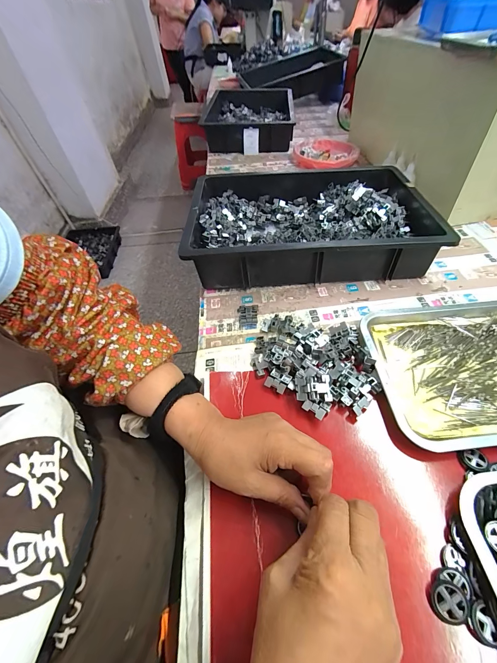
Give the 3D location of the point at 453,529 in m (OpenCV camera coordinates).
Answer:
(0.198, 0.187, 0.260)

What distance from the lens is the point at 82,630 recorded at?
0.736 feet

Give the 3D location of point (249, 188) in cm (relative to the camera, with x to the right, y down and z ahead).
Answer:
(1.1, -34.1, 66.5)

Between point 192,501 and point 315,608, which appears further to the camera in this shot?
point 192,501

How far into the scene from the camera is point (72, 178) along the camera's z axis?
177.5 centimetres

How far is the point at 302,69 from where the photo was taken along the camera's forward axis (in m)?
1.355

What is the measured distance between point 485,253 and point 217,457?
64.1 centimetres

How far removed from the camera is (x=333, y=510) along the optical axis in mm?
204

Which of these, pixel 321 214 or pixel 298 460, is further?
pixel 321 214

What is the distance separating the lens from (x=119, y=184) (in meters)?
2.439

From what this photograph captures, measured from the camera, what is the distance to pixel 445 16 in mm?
599

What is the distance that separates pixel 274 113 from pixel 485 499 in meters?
1.483

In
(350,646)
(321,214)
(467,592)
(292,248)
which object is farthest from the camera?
(321,214)

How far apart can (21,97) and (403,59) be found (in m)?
1.751

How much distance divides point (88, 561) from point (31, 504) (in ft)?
0.292

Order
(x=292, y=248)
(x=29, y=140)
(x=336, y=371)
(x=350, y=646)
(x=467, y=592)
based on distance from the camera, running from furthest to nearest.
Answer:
(x=29, y=140)
(x=292, y=248)
(x=336, y=371)
(x=467, y=592)
(x=350, y=646)

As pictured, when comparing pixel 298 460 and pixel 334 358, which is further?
pixel 334 358

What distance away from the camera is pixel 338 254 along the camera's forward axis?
449mm

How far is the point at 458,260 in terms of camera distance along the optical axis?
52.7cm

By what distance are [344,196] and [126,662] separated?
72.1 centimetres

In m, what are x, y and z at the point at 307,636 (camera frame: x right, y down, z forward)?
(0.035, 0.168, 0.161)

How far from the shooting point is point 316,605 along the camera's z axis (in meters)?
0.165

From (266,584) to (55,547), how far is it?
134mm
